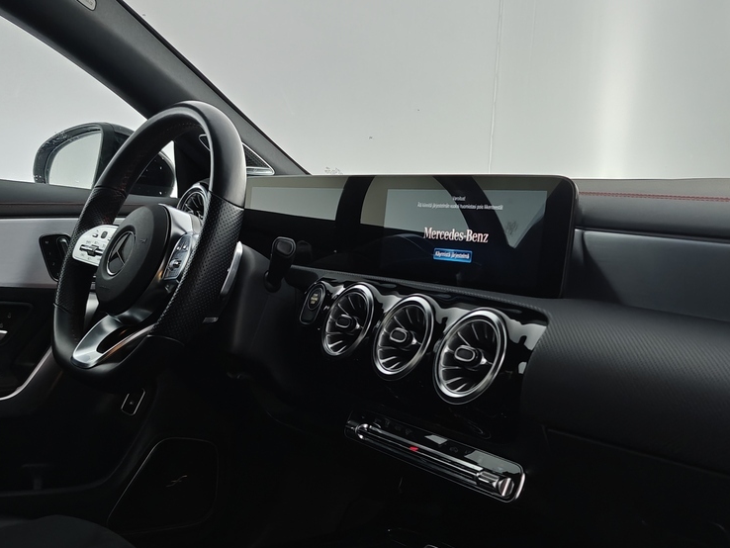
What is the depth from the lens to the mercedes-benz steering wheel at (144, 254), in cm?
111.3
